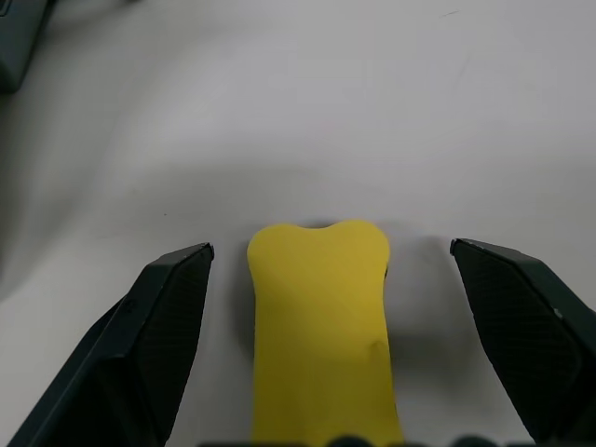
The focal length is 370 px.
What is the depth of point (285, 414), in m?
0.07
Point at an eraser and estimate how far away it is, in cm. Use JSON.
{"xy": [320, 326], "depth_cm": 8.7}
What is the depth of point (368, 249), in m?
0.10
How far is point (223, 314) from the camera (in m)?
0.10
